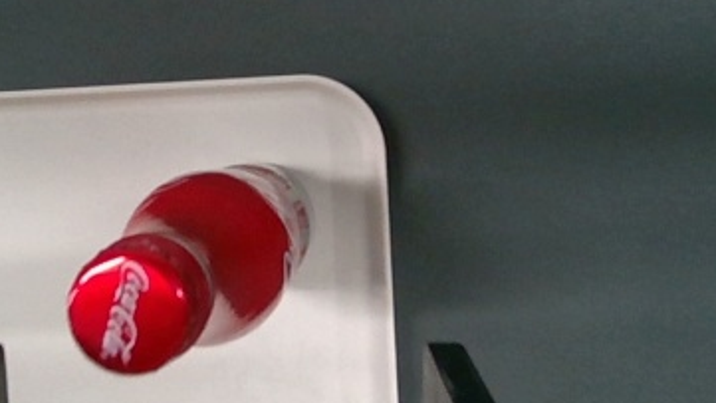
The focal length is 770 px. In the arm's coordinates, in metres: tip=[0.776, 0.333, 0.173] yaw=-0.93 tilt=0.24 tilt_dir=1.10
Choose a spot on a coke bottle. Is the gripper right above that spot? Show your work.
Coke bottle: pixel (191, 267)
Spot straight below the gripper: (236, 320)
Error right in the image ≈ -0.004 m
Error up in the image ≈ 0.018 m
Image right, in the arm's axes = (cos(yaw), sin(yaw)) = (cos(-0.93), sin(-0.93)) = (0.598, -0.802)
Image up, in the arm's axes = (-sin(yaw), cos(yaw)) = (0.802, 0.598)
Move = error right × image right + error up × image up = -0.004 × (0.598, -0.802) + 0.018 × (0.802, 0.598) = (0.012, 0.014) m
Goal = tip + move = (0.776, 0.333) + (0.012, 0.014) = (0.788, 0.347) m
Distance to move = √(0.012² + 0.014²) = 0.018 m
Lined up (within 0.02 m)? 0.018 < 0.02, so yes
